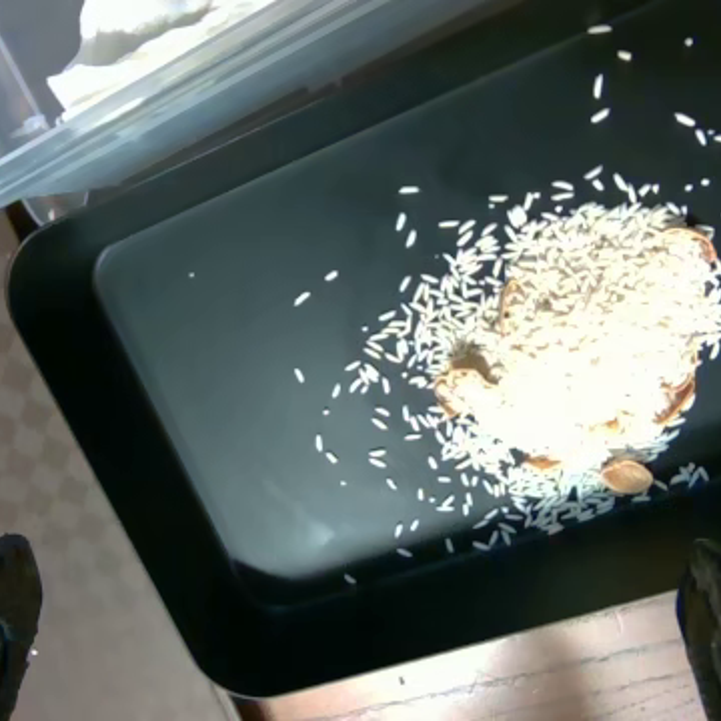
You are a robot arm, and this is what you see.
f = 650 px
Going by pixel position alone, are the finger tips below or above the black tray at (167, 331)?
below
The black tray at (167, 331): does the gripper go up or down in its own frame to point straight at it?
down
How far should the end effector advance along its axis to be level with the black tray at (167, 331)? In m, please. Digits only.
0.161
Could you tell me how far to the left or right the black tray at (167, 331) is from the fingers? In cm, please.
left 7.2
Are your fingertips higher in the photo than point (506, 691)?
yes
